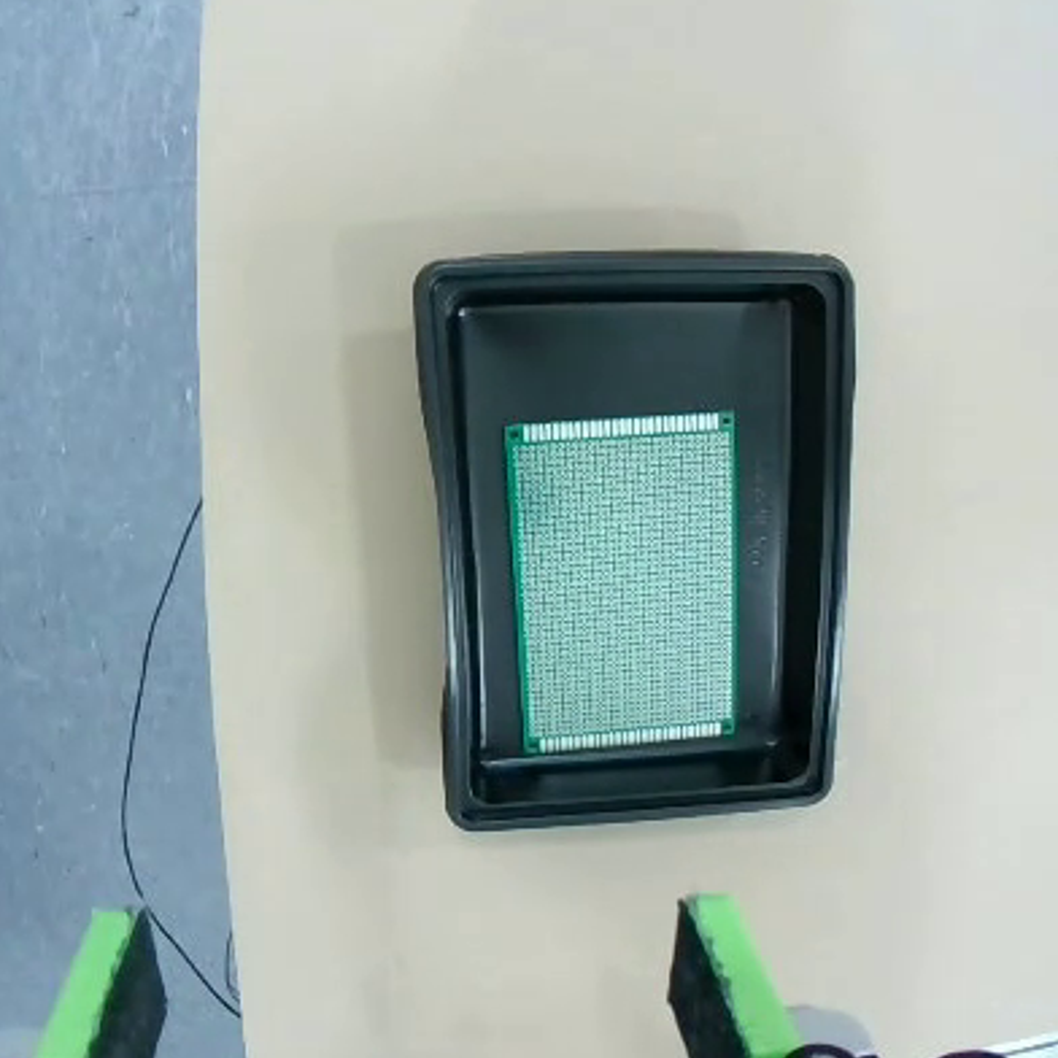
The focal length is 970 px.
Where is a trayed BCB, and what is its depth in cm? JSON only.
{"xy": [624, 581], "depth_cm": 33.3}
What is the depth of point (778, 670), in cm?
33.9
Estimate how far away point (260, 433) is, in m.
0.32
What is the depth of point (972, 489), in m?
0.33
